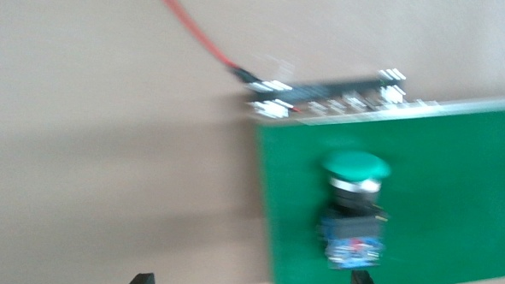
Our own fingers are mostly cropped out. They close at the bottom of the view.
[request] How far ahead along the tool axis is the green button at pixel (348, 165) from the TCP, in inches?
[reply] 2.8
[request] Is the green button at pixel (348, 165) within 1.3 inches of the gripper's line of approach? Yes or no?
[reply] No
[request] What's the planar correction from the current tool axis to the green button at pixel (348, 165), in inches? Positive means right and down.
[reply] (2.4, -1.9)
